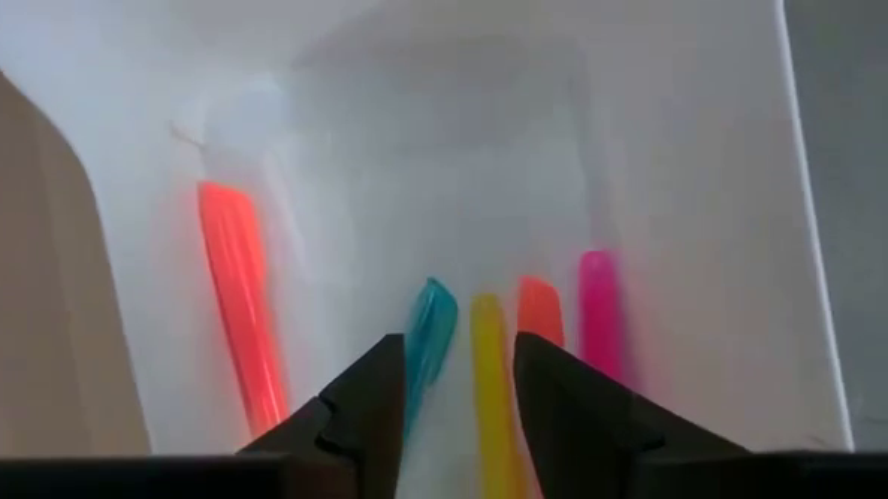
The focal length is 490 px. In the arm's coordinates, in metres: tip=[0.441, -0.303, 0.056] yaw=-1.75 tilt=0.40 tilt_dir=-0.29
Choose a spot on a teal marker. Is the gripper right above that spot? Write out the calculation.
Teal marker: pixel (429, 332)
Spot straight below the gripper: (443, 334)
Gap right in the image: about -0.004 m
Gap up in the image: about 0.000 m
Image right, in the arm's axes = (cos(yaw), sin(yaw)) = (cos(-1.75), sin(-1.75)) = (-0.178, -0.984)
Image up, in the arm's axes = (-sin(yaw), cos(yaw)) = (0.984, -0.178)
Move = gap right * image right + gap up * image up = -0.004 * (-0.178, -0.984) + 0.000 * (0.984, -0.178) = (0.001, 0.004) m
New position = tip + move = (0.441, -0.303) + (0.001, 0.004) = (0.442, -0.299) m
Distance to move = sqrt(0.001^2 + 0.004^2) = 0.004 m
Lined up (within 0.02 m)? 0.004 < 0.02, so yes
